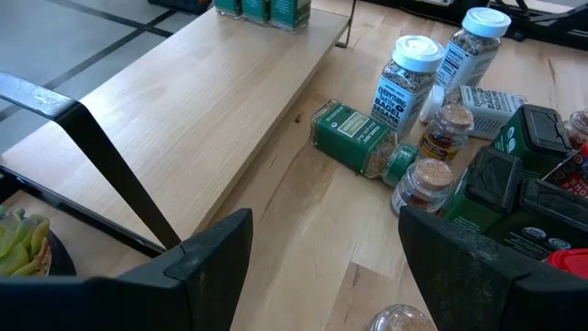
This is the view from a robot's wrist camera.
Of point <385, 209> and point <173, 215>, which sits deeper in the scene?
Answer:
Point <385, 209>.
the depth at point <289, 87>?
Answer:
329 mm.
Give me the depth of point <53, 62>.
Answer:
1793 mm.
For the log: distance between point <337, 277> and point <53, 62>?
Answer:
2281 mm.
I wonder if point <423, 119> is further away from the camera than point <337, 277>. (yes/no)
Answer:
Yes.
